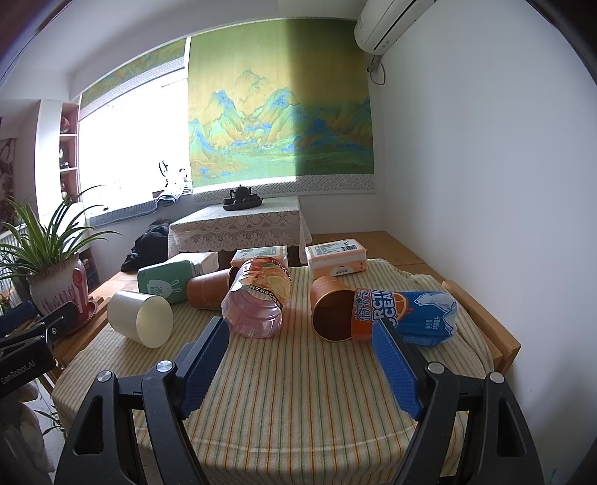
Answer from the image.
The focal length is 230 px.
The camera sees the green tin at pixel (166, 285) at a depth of 33.5 cm.
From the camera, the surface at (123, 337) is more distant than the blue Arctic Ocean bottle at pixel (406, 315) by 4.8 cm.
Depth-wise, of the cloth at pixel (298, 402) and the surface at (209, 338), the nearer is the surface at (209, 338).
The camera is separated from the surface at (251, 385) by 21.3 cm.
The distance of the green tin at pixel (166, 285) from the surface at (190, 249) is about 87.6 cm.
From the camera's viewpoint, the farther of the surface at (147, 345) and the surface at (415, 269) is the surface at (415, 269).
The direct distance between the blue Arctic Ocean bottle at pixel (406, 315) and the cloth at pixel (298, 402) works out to 14.3 cm.
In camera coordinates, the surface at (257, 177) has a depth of 166.1 cm.
